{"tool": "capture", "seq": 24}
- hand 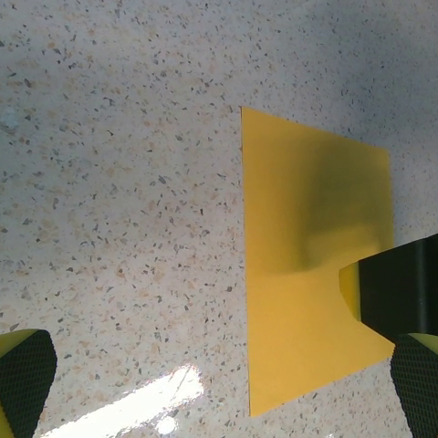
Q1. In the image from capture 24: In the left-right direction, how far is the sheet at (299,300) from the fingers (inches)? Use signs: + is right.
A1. 2.1

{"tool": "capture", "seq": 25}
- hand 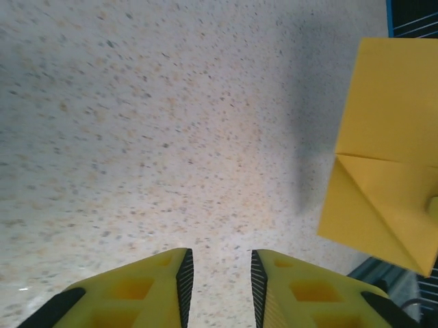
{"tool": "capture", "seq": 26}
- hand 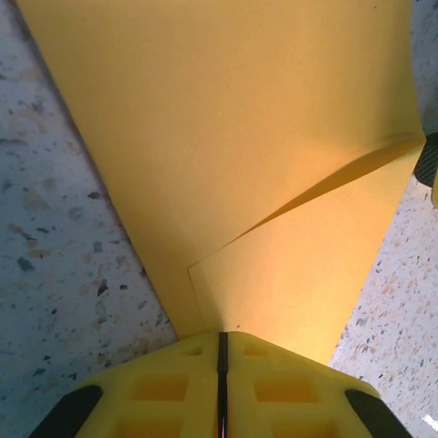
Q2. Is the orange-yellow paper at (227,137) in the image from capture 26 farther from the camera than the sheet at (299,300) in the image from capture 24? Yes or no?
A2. No

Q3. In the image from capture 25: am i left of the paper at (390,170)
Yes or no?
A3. Yes

